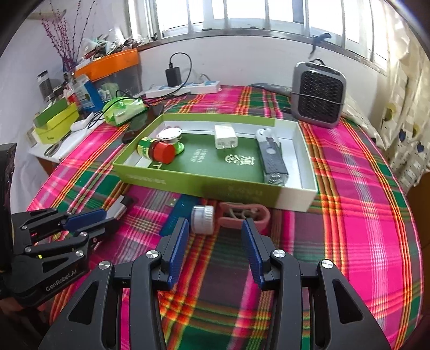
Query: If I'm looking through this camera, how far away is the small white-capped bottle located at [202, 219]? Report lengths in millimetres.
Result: 139
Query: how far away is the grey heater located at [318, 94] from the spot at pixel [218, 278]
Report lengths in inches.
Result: 13.4
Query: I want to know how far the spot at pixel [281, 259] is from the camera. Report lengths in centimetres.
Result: 7.3
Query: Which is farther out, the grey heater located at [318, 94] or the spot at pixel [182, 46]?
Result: spot at pixel [182, 46]
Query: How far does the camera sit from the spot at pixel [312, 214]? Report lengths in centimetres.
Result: 15.6
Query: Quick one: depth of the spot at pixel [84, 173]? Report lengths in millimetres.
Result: 241
